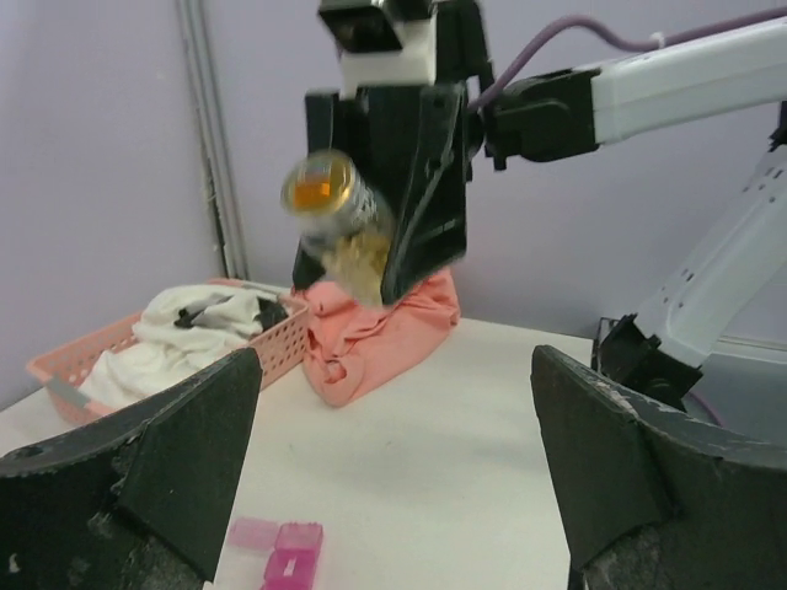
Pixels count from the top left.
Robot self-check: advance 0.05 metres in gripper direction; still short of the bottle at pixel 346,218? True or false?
true

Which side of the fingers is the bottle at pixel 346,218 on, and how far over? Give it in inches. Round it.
1 inch left

